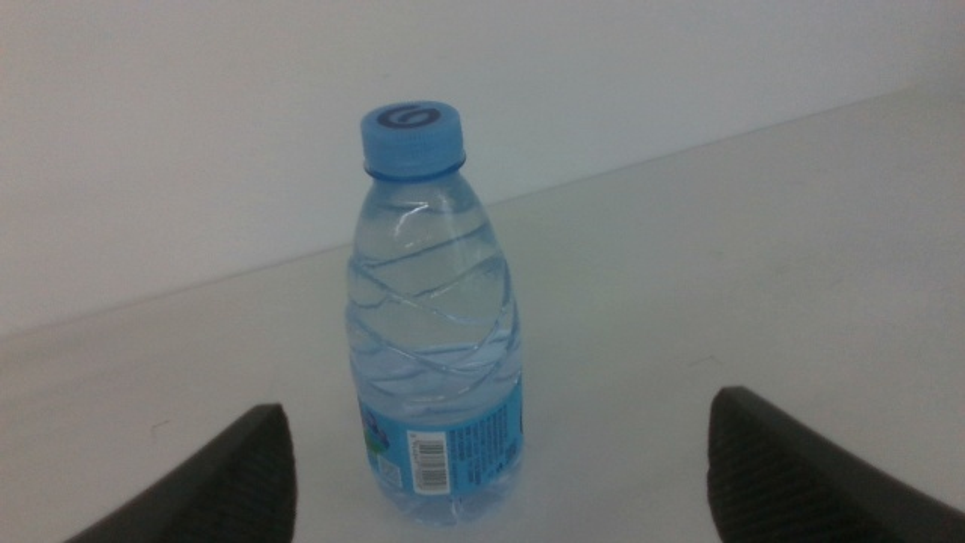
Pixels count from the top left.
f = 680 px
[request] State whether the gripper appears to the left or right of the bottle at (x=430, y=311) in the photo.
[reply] right
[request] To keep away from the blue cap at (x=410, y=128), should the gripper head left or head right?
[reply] right
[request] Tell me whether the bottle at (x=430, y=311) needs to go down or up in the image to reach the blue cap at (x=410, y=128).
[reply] up
